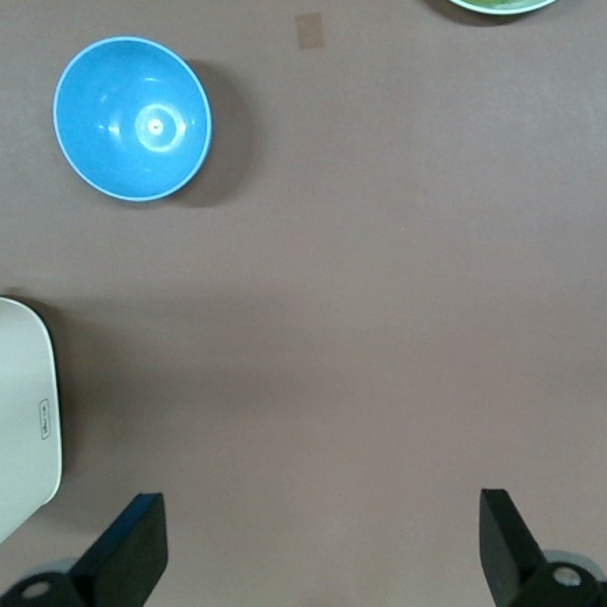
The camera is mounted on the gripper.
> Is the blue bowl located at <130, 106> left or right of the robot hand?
Left.
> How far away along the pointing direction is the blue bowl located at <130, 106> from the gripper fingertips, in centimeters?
33.5 cm.
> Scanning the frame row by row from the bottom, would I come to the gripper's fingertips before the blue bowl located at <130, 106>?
Yes.
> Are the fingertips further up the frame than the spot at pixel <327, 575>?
Yes.
